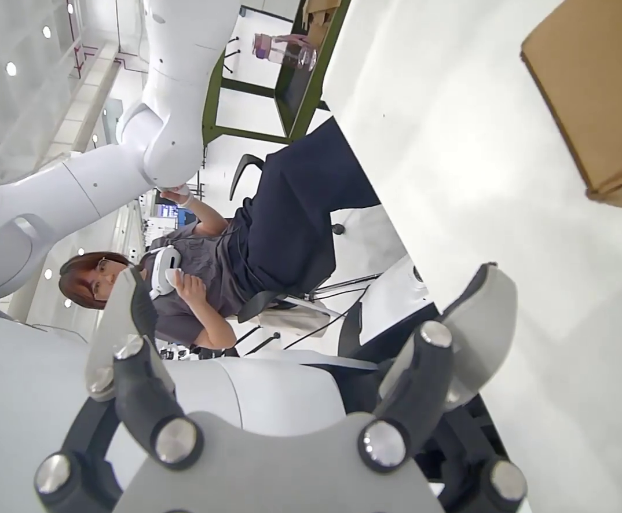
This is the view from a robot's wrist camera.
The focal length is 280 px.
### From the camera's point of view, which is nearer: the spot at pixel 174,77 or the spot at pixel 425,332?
The spot at pixel 425,332

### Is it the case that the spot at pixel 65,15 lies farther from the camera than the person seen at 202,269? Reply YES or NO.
YES

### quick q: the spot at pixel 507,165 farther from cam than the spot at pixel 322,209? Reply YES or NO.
NO

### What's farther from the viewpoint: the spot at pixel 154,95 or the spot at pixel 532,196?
The spot at pixel 154,95

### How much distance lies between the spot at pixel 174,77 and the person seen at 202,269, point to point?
26.2 inches

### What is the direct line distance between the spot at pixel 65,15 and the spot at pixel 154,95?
312.8 inches

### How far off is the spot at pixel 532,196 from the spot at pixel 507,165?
1.2 inches

